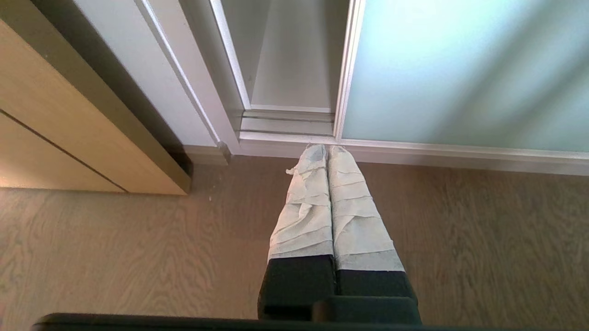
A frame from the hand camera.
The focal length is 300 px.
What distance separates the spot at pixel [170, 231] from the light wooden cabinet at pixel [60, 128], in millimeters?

around 345 millimeters

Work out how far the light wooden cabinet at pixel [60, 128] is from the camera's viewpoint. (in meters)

around 0.463 meters

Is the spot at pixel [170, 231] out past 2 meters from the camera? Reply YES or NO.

NO

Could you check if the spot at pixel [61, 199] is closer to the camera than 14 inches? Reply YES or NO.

NO

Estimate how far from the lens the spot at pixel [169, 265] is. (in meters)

around 0.689 meters

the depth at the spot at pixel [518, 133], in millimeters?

around 661 millimeters

